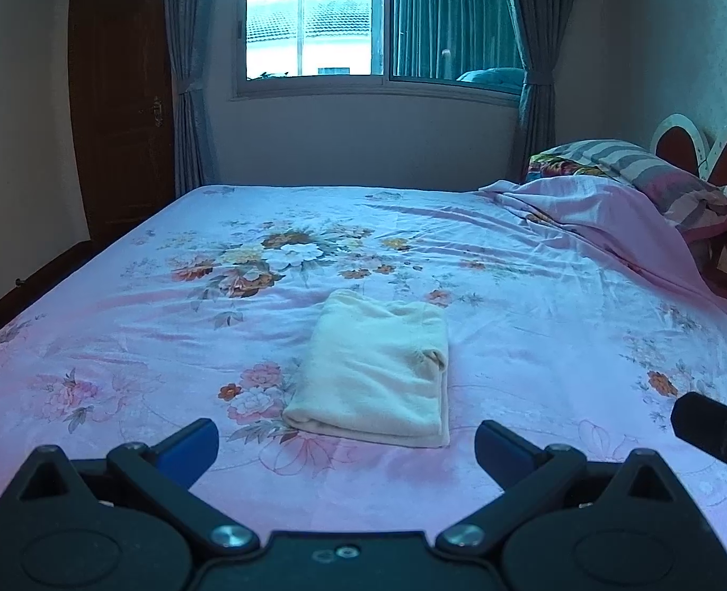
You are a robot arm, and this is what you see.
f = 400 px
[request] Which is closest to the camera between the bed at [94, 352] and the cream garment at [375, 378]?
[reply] The cream garment is closer to the camera.
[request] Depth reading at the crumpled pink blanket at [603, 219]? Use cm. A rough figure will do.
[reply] Roughly 92 cm from the viewpoint.
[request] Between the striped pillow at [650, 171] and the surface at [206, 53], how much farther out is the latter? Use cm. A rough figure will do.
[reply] It's 92 cm farther away.
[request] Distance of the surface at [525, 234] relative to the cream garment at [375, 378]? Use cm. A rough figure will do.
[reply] Estimated: 81 cm.
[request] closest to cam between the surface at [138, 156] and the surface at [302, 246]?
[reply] The surface at [302, 246], I think.
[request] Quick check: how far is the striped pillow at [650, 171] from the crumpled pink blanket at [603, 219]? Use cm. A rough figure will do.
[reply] About 29 cm apart.
